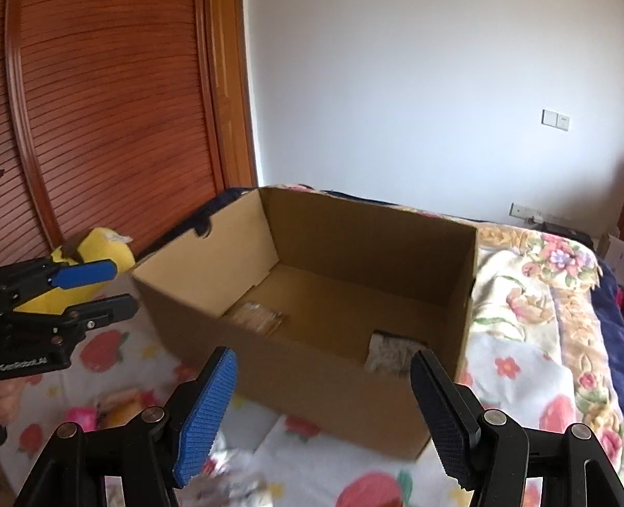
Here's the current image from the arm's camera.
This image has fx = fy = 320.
> Please tell me whether the spot at (253,124) or the spot at (100,54) is farther from the camera. Reply in plain English.
The spot at (253,124) sits farther back.
> please estimate depth for the spot at (88,182)
Give it in m. Round it. Reply in plain English.
I'd estimate 0.7 m.
> Guess how far the spot at (486,49) is from the lens. Give it in m. Round it. Reply in plain English.
1.2 m or so.
> Find the depth of the spot at (403,39). Give it in m. Round it. Reply in plain English.
Looks like 1.4 m.
> For this image, is the camera closer to the spot at (286,489) or not, when compared with the spot at (345,185)? Yes or no?
yes
> Please give distance of the spot at (486,49) from the spot at (286,489). Give it in m. Round it. Reply in plain English.
Around 1.9 m, point to point.
